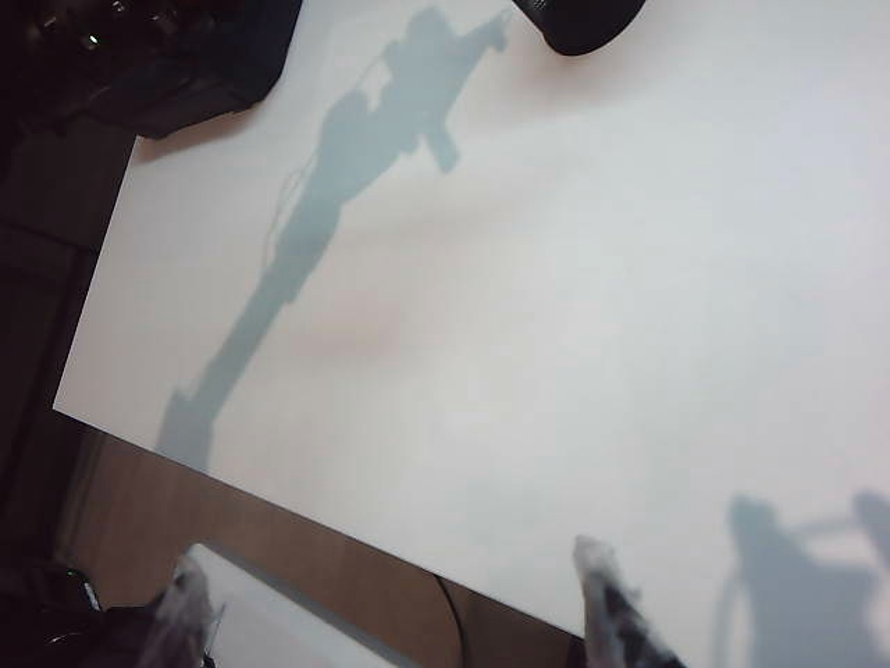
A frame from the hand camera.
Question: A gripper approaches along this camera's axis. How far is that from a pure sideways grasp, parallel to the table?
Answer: 45°

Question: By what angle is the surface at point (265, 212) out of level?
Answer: 0°

